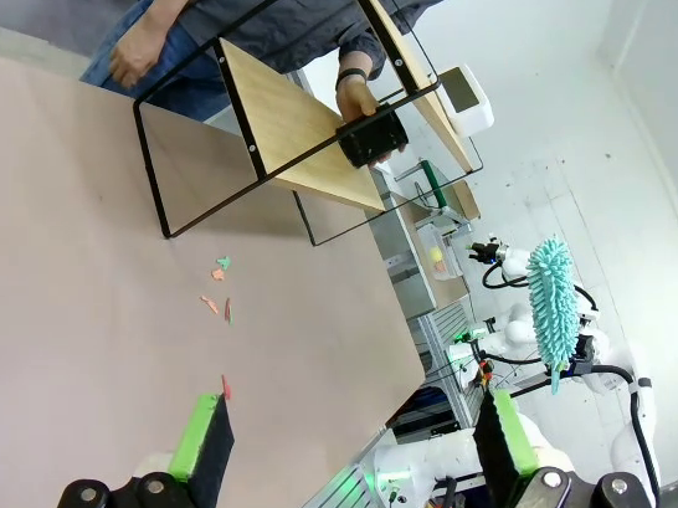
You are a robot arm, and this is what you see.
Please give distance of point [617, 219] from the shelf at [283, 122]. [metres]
3.345
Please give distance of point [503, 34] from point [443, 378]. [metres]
2.208
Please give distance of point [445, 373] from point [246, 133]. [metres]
1.851
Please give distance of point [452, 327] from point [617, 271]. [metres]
1.687
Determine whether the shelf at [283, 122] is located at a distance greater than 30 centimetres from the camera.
yes
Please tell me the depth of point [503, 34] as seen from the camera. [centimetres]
261.5
